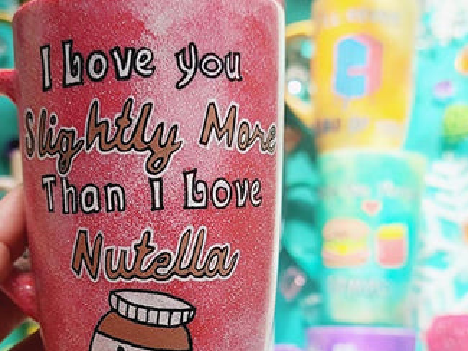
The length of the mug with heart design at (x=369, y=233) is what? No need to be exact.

around 12 cm

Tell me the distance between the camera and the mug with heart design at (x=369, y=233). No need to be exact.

around 103 cm

